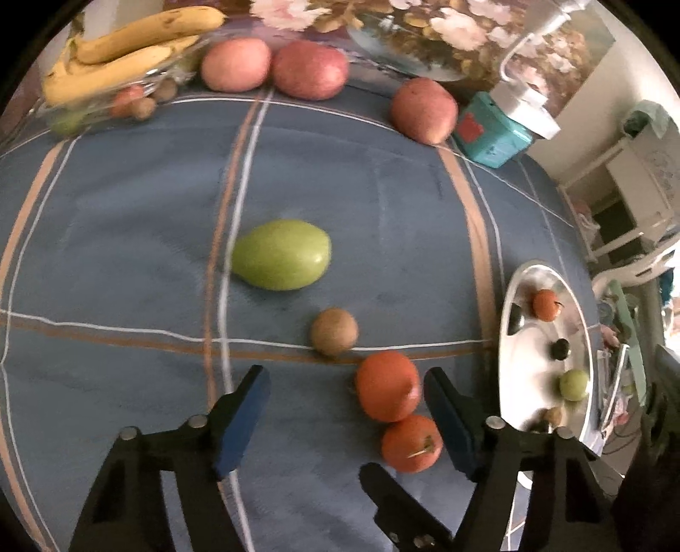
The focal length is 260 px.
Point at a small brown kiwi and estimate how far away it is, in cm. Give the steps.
Location: (334, 331)
Opposite edges: (309, 332), (358, 332)
Apparent size = 358 - 309 = 49 px
Real size ≈ 2.6 cm
Distance = focal length · real size / apparent size = 260 · 2.6 / 49 = 13.8 cm
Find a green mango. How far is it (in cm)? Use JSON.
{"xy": [281, 253], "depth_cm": 12.2}
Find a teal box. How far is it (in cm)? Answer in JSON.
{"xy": [488, 131], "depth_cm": 23.4}
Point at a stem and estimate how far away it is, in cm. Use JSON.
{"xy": [428, 446], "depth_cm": 11.9}
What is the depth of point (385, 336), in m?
0.159
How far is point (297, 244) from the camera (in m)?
0.125
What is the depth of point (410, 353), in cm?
16.2
